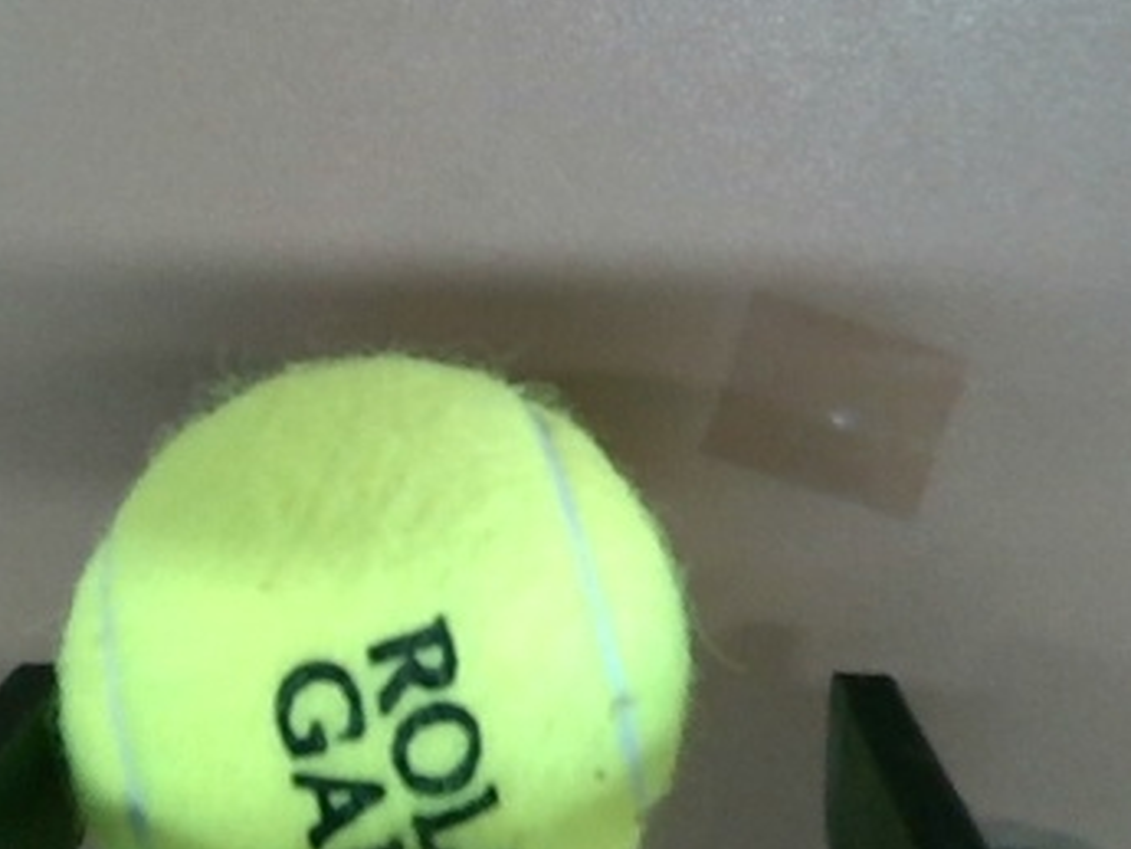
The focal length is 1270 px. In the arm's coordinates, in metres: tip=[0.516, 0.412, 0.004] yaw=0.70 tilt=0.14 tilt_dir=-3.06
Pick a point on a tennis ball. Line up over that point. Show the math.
Tennis ball: at (372, 673)
Spot straight below the gripper: (468, 706)
Offset right in the picture ≈ 0.000 m
Offset up in the picture ≈ 0.023 m
Picture right, in the arm's axes = (cos(yaw), sin(yaw)) = (cos(0.70), sin(0.70)) = (0.765, 0.644)
Picture up, in the arm's axes = (-sin(yaw), cos(yaw)) = (-0.644, 0.765)
Move = offset right × picture right + offset up × picture up = 0.000 × (0.765, 0.644) + 0.023 × (-0.644, 0.765) = (-0.015, 0.018) m
Target = tip + move = (0.516, 0.412) + (-0.015, 0.018) = (0.501, 0.430) m
Length of the move = √((-0.015)² + 0.018²) = 0.023 m
Already lined up (within 0.02 m)? 0.023 ≥ 0.02, so no
